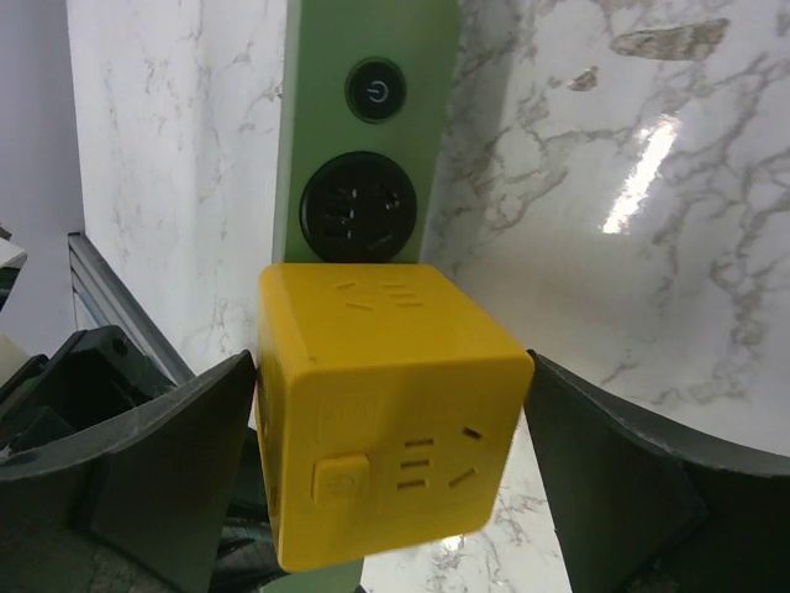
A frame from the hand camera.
Input: In pixel coordinates with the origin at the top-left and y increasing downward, which has the smaller y value: the yellow plug or the green socket strip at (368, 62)?
Output: the green socket strip
Input: If the photo were read like a map with north at the top, which of the green socket strip or the yellow plug would be further south?
Output: the yellow plug
